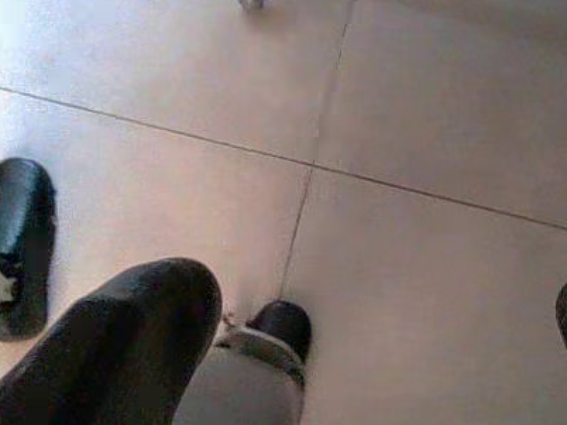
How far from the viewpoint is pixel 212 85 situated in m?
0.632

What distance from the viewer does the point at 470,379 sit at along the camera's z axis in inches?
23.87

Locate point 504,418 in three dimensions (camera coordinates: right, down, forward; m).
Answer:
(0.246, 0.230, 0.604)

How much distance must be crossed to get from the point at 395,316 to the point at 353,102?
0.789 ft

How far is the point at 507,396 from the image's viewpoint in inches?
23.80

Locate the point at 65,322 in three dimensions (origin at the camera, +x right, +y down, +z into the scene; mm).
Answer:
(-27, 14, 74)

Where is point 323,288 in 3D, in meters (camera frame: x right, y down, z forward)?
(0.045, 0.083, 0.617)

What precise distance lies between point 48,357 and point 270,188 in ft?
1.833

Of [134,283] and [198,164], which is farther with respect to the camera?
[198,164]

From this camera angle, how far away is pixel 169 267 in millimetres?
93

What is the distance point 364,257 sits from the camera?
24.24 inches

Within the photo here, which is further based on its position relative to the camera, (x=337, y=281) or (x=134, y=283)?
(x=337, y=281)

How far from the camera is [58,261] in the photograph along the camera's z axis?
25.02 inches

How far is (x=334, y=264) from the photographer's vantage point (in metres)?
0.618

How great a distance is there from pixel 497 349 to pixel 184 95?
0.445 meters

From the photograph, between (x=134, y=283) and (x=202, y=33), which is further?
(x=202, y=33)

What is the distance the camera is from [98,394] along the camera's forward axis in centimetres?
6.9

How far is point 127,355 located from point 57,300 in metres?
0.606

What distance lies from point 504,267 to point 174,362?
22.93 inches

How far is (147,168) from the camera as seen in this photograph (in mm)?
634

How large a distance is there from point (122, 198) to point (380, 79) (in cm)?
31.0
